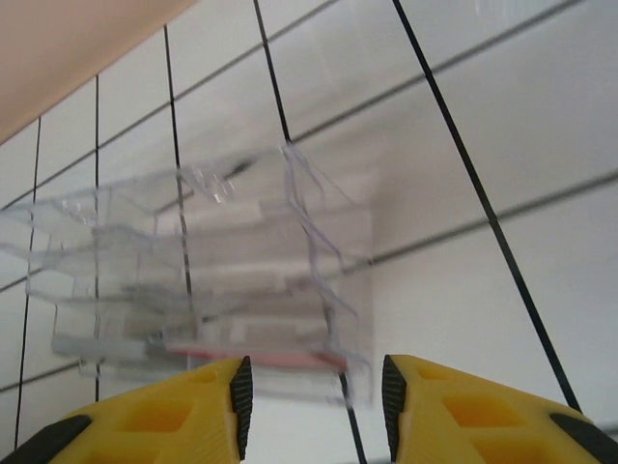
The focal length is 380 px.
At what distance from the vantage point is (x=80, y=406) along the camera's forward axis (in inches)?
11.46

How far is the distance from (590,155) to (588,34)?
6.7cm

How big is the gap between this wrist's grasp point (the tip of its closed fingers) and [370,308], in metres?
0.12

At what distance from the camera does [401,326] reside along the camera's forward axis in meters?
0.20

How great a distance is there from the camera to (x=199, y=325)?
0.26m

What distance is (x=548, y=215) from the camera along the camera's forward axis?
7.19 inches

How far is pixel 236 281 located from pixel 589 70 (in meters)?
0.23

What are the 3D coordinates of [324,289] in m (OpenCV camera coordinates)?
(0.010, 0.031, 0.225)

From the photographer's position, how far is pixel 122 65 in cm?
39.1

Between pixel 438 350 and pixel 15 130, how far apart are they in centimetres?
54.5

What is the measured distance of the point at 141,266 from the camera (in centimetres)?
30.1

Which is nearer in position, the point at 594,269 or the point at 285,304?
the point at 594,269

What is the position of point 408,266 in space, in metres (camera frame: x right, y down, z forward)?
(0.054, 0.016, 0.207)

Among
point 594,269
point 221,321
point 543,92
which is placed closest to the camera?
point 594,269

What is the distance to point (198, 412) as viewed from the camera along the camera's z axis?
0.07 meters

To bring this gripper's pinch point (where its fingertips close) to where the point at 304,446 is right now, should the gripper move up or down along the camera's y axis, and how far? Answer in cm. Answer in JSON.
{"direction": "down", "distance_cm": 8.0}

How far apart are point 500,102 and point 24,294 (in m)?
0.43

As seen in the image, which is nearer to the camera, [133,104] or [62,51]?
[133,104]

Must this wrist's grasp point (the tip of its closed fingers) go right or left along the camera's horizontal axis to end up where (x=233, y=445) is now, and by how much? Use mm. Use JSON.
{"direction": "left", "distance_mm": 17}

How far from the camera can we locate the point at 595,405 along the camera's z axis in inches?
6.18

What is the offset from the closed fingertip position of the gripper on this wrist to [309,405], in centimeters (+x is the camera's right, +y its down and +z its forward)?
(-0.2, 6.0, 11.8)

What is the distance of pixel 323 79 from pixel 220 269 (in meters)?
0.15

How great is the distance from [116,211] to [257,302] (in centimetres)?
17.5

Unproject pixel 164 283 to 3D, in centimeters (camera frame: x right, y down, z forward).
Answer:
(-10.8, 3.6, 28.5)

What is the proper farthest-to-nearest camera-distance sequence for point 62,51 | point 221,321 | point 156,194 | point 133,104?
1. point 62,51
2. point 133,104
3. point 156,194
4. point 221,321

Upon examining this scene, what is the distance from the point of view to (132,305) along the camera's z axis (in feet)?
0.96

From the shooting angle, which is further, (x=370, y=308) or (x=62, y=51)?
(x=62, y=51)
